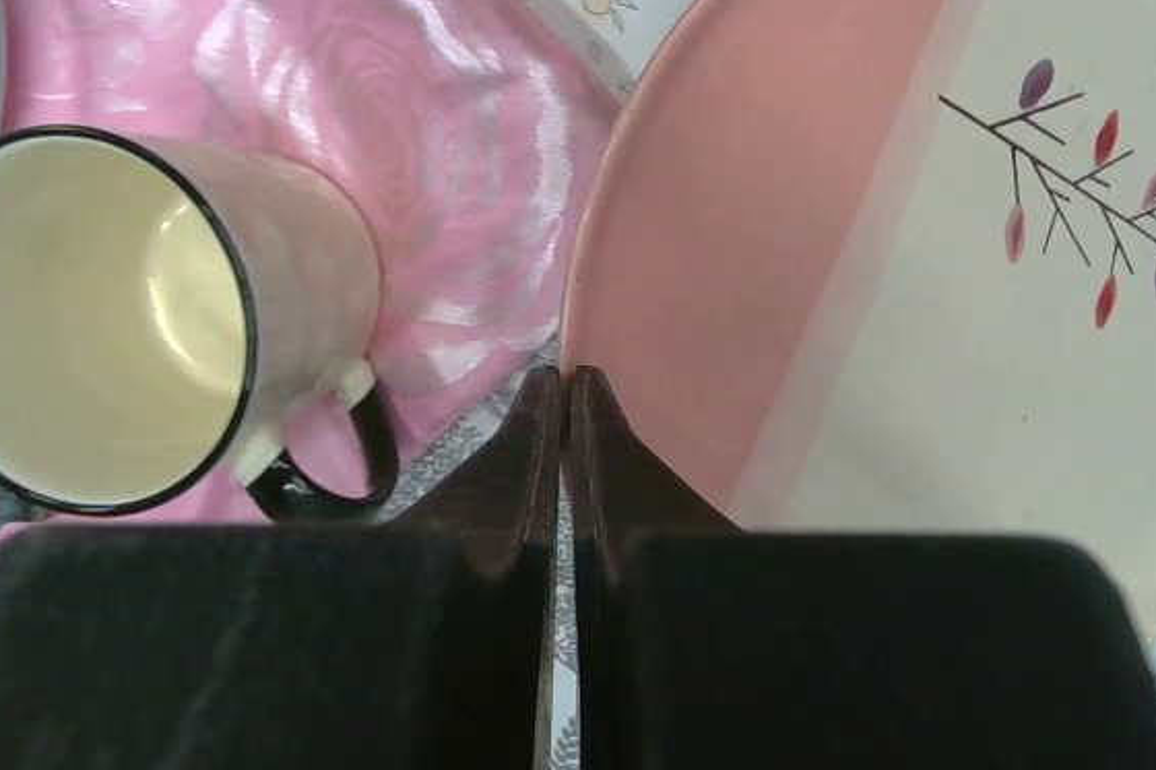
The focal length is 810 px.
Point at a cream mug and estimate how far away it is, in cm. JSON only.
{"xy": [137, 300], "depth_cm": 25.5}
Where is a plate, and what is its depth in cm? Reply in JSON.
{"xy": [903, 275], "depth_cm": 17.1}
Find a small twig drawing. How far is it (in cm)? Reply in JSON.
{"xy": [1064, 186], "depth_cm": 17.5}
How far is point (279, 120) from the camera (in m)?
0.255
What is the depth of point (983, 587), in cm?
3.3
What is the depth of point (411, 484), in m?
0.262
